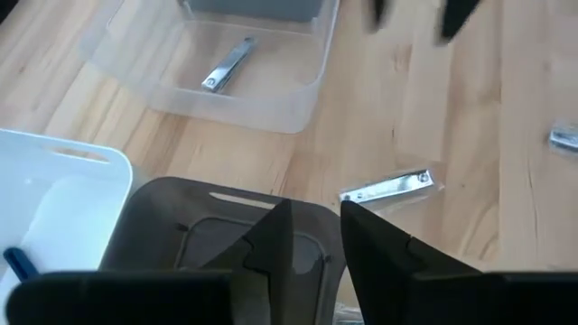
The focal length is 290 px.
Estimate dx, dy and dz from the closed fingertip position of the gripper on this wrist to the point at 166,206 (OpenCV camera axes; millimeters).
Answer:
(-99, 10, 98)

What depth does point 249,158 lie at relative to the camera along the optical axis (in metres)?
0.276

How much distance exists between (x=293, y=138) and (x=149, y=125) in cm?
14.6

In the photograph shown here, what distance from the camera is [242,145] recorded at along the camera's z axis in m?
0.281

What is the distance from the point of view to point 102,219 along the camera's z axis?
0.258 metres

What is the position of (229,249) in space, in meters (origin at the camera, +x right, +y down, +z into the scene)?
(-0.015, 0.020, 0.069)

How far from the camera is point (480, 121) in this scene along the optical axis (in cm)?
28.0

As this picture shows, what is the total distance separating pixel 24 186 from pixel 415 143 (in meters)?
0.348

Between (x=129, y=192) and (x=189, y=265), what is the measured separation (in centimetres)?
9.2

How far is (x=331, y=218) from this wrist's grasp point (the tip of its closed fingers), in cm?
6.8

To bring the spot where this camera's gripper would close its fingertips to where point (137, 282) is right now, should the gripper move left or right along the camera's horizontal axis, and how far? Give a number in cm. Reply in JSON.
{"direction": "left", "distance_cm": 2.8}

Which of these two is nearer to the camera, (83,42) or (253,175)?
(253,175)

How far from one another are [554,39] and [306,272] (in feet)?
1.174

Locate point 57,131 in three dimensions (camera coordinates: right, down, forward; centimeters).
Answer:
(-23.9, -3.5, 29.5)

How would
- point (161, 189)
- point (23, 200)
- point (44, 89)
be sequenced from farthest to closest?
point (44, 89), point (23, 200), point (161, 189)

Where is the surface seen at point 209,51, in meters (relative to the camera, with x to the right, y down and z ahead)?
(-0.091, -0.126, 0.322)

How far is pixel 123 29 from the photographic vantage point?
1.115ft

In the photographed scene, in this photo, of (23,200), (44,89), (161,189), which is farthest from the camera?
(44,89)

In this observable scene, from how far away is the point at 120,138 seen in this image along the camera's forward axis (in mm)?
289

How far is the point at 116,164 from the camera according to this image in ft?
0.706

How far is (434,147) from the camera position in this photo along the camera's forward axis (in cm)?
27.3

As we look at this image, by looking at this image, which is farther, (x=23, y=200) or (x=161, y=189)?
(x=23, y=200)

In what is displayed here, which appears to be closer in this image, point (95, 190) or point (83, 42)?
point (95, 190)

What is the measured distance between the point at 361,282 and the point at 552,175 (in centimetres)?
27.8

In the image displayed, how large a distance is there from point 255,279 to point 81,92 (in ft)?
1.154

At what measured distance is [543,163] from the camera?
0.863 feet

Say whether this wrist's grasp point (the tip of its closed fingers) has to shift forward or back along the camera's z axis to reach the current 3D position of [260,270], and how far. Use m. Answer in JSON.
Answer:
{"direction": "back", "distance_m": 0.050}
